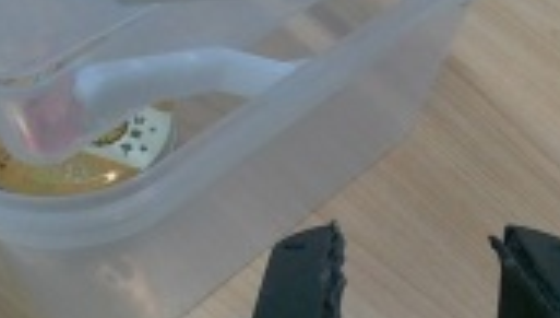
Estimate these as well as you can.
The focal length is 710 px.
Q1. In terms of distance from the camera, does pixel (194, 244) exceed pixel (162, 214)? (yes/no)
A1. Yes.

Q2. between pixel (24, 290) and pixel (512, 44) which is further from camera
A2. Pixel (512, 44).

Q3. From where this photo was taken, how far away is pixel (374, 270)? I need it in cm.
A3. 26.1 centimeters.

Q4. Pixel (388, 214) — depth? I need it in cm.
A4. 27.4 centimeters.

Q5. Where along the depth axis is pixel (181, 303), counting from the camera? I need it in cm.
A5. 23.5 centimeters.

